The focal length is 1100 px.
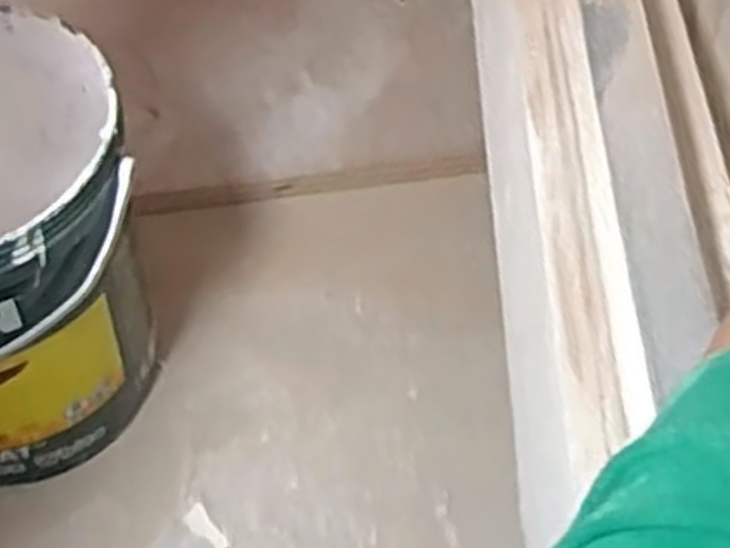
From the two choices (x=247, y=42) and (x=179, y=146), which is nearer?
(x=179, y=146)

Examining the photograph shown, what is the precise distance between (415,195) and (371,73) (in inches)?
4.07

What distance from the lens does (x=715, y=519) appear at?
202 millimetres

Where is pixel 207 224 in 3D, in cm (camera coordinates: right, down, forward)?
(-10.1, -3.1, 69.6)

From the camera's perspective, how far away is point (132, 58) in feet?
2.512

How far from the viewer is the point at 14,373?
0.505 m

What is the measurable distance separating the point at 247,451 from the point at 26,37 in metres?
0.251

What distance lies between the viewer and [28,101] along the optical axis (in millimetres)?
579

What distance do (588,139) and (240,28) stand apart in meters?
0.419

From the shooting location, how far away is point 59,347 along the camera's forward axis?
1.709ft

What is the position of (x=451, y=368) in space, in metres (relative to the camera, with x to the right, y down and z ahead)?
(0.047, 0.052, 0.631)

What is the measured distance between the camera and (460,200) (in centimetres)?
70.2

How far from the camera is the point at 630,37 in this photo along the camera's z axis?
452 mm

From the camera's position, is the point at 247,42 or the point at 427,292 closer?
the point at 427,292

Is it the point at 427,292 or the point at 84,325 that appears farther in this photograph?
the point at 427,292

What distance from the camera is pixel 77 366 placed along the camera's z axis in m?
0.533

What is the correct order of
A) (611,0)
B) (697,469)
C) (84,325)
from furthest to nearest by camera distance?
(84,325), (611,0), (697,469)

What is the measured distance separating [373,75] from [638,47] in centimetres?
33.0

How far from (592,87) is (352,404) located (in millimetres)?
255

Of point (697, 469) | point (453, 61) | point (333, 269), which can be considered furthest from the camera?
point (453, 61)

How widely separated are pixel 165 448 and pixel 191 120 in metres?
0.223

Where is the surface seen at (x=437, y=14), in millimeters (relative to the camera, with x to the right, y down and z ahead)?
(51, -185, 792)

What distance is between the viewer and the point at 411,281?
2.196 feet
